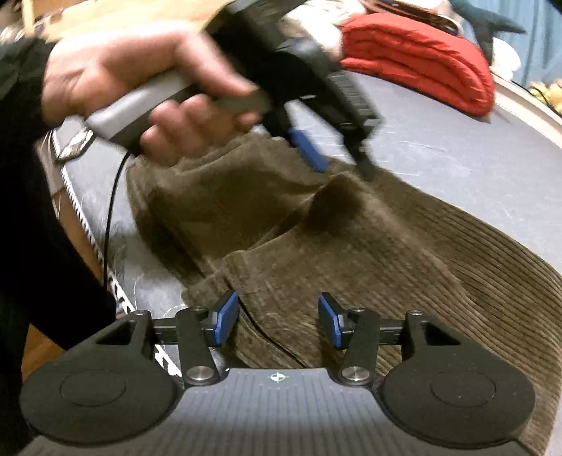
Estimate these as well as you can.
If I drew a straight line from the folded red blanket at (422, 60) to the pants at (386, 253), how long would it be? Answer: 808 mm.
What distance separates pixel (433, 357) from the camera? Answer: 58 mm.
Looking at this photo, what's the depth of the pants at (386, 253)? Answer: 228 mm.
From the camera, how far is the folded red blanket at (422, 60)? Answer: 629 mm.
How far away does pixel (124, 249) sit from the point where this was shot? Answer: 237 mm.
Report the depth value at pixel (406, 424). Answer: 38 mm.
